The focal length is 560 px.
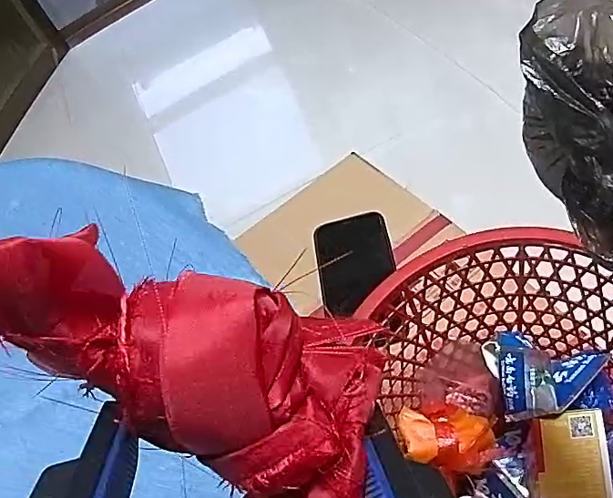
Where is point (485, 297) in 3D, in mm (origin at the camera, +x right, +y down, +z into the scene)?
(140, 36, 419)

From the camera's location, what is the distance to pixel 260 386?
11.7 cm

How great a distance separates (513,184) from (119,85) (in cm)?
142.4

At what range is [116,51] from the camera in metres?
2.096

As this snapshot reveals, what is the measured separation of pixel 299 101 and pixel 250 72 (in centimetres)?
26.0

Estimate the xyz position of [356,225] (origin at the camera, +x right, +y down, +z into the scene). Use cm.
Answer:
(5.1, -2.4, 56.4)

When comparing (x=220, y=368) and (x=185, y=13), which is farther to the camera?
(x=185, y=13)

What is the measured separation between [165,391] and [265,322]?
2.7 centimetres

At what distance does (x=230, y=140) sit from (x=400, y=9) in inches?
27.36

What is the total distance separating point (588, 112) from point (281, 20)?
181.0cm

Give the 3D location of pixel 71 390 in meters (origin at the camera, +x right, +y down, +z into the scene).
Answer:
(-0.164, 0.100, 0.362)

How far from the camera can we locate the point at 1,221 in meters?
0.515

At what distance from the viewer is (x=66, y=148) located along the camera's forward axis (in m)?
1.756

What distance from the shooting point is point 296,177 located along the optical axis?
1.321m

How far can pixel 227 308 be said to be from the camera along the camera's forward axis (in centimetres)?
12.0

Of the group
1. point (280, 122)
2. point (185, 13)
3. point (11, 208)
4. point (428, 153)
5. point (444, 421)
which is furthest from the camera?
point (185, 13)

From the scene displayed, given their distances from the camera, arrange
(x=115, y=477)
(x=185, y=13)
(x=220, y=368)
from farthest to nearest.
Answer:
(x=185, y=13)
(x=220, y=368)
(x=115, y=477)

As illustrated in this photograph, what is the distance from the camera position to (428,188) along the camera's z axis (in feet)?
3.883

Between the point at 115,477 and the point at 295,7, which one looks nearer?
the point at 115,477

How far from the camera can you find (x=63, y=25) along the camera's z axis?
239.4 cm

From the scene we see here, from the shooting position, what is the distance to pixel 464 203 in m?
1.129

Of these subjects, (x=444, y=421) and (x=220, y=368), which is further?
(x=444, y=421)

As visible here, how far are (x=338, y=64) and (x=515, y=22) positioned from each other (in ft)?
1.760
